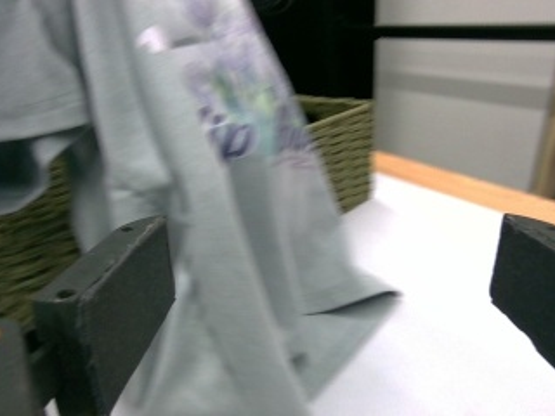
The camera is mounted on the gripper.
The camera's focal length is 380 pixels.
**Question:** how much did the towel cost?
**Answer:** can't tell from the photo

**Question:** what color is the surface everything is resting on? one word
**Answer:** white

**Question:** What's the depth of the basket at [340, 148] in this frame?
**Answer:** 0.396m

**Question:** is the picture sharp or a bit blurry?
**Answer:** a bit blurry

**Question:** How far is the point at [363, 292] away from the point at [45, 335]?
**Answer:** 0.283m

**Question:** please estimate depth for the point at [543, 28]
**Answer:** 0.888m

